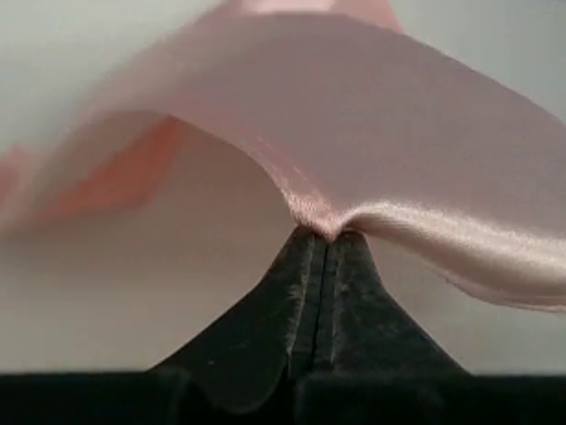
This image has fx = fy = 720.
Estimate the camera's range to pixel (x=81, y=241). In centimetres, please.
50.1 centimetres
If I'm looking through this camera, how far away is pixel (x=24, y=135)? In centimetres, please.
50.8 centimetres
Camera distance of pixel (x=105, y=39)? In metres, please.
0.563 metres
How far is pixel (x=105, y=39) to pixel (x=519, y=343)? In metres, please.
0.436 metres
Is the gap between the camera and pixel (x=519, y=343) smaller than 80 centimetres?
yep
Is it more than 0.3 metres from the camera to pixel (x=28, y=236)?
yep
